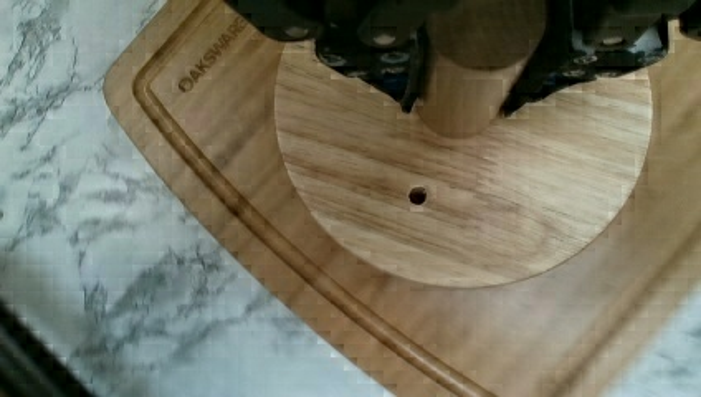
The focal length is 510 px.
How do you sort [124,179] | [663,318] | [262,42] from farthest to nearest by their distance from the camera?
[124,179] > [262,42] > [663,318]

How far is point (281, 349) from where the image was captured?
264 mm

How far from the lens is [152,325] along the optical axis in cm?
27.5

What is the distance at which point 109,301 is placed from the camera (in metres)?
0.28

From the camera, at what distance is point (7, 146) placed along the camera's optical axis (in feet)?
0.97

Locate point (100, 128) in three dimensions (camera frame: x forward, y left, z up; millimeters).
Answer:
(291, 147, 37)

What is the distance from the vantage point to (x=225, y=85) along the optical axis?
26.5 centimetres

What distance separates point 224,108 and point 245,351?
12.7cm

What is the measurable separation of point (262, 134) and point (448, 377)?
149 millimetres

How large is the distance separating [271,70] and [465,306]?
0.15 m

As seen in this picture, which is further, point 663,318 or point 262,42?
point 262,42

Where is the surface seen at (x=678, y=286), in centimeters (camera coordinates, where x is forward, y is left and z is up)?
(23.5, -14.7, -4.3)

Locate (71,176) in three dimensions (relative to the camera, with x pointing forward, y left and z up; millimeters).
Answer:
(290, 162, 10)

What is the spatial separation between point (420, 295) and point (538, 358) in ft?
0.20

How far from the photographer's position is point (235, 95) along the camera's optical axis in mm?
264

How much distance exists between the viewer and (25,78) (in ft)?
0.98

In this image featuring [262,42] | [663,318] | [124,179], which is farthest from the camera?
[124,179]

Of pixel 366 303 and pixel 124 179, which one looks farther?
pixel 124 179

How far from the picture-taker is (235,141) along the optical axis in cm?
26.1

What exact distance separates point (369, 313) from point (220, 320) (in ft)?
0.27

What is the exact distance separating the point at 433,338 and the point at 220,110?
15.6cm

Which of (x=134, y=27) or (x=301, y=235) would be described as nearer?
(x=301, y=235)

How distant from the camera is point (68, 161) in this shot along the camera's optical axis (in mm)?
291
